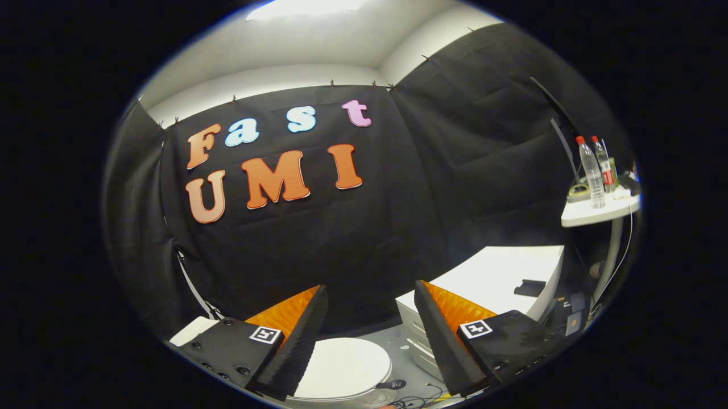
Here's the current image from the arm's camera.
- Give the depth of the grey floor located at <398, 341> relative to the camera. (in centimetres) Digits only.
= 107.0
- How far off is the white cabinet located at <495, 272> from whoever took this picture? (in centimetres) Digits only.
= 49.9
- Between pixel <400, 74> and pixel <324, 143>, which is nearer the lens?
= pixel <324, 143>
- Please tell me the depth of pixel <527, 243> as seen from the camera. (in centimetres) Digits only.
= 67.9
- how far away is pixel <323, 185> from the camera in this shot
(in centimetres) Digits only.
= 110.1
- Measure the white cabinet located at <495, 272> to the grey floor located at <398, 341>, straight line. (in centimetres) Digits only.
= 107.1
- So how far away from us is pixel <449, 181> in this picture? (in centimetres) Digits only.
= 112.3
